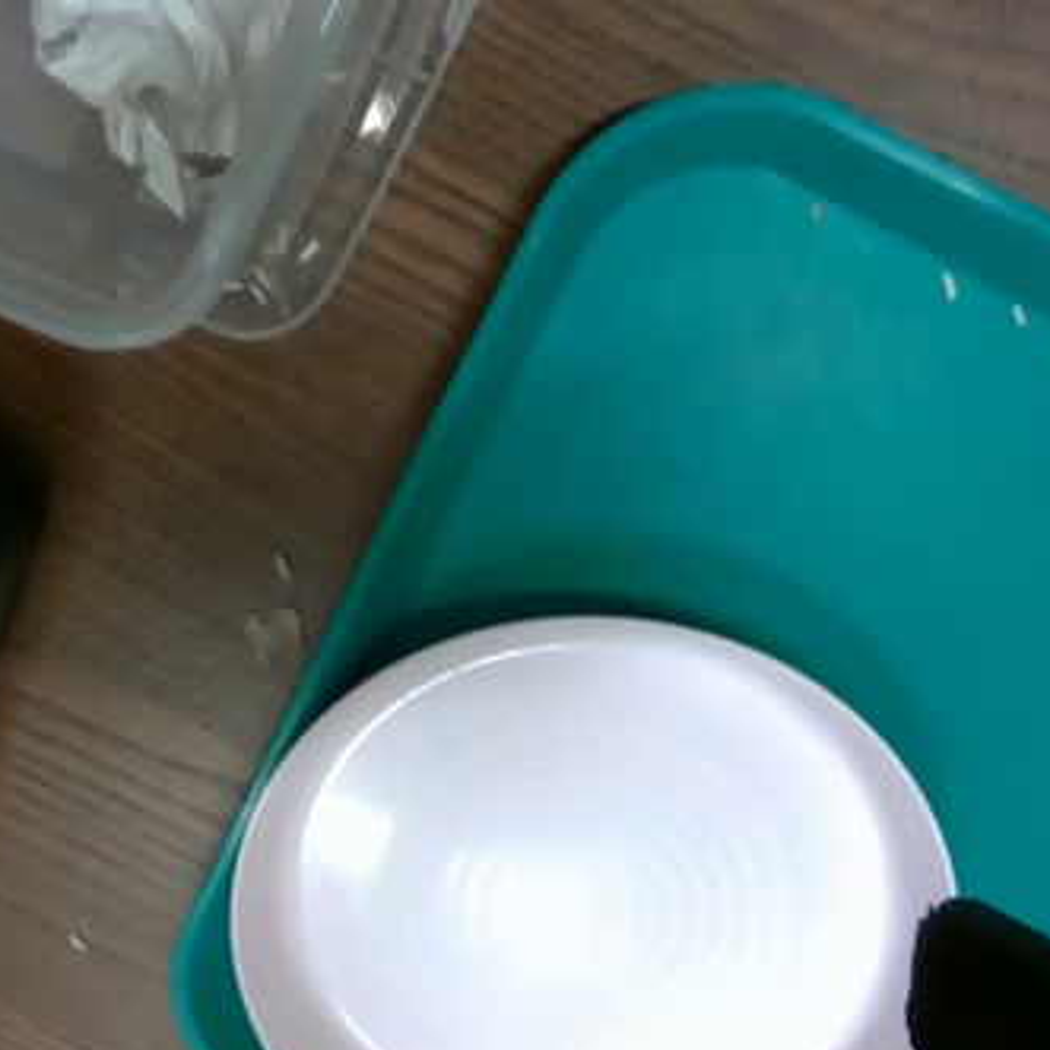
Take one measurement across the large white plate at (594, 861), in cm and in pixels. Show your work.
True size ≈ 19.0 cm
Edges: (236, 880), (953, 880)
Apparent size = 953 - 236 = 717 px
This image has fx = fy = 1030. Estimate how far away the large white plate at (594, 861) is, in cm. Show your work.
Depth = focal length × true size / apparent size = 1030 × 19.0 / 717 = 27.3 cm
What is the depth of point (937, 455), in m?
0.248
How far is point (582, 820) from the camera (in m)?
0.281
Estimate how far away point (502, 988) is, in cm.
29.8
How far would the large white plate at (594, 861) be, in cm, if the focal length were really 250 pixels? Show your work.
Depth = focal length × true size / apparent size = 250 × 19.0 / 717 = 6.6 cm
